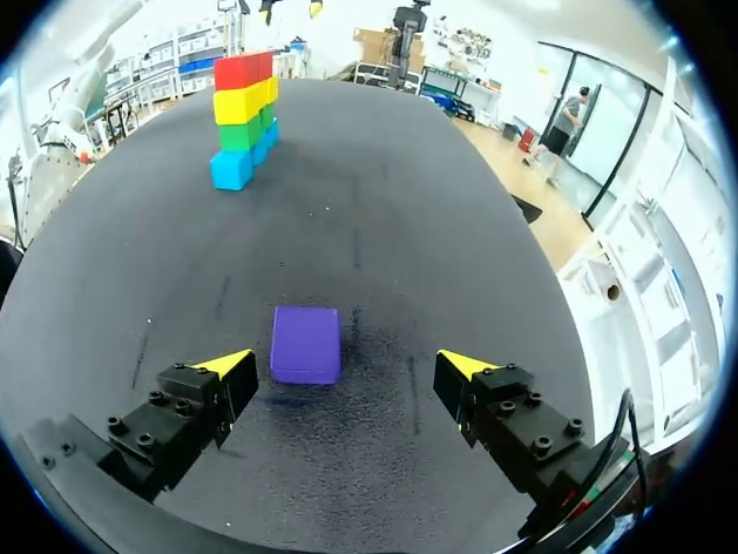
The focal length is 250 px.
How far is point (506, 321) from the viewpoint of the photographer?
159 millimetres

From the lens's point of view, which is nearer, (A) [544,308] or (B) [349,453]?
(B) [349,453]

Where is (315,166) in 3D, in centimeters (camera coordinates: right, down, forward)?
(-5.4, -11.3, 23.0)

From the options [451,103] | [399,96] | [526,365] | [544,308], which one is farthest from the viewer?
[451,103]

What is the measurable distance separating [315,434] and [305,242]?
123 millimetres

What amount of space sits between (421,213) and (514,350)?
0.14 metres

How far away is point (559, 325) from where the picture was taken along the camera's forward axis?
0.17 metres

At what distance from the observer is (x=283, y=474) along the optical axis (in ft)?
0.27

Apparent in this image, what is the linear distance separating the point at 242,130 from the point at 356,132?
0.607 ft

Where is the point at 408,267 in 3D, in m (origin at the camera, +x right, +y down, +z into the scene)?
(0.028, -0.007, 0.172)

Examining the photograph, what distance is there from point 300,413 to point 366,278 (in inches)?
3.57

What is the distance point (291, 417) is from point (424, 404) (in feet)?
0.22

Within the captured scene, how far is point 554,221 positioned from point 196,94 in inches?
109.31

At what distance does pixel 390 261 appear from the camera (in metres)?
0.17

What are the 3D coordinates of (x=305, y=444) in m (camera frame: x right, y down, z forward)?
(-0.029, 0.080, 0.095)

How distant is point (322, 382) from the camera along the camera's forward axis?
10.8cm

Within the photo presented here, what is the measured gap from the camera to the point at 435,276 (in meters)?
0.17

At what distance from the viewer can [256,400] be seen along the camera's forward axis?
10.2 cm

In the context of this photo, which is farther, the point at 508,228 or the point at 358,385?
the point at 508,228

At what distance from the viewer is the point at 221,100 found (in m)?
0.14

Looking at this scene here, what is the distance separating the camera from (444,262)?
7.11 inches

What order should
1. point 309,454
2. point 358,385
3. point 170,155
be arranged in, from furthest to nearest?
1. point 170,155
2. point 358,385
3. point 309,454

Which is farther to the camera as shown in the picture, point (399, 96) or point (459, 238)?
point (399, 96)
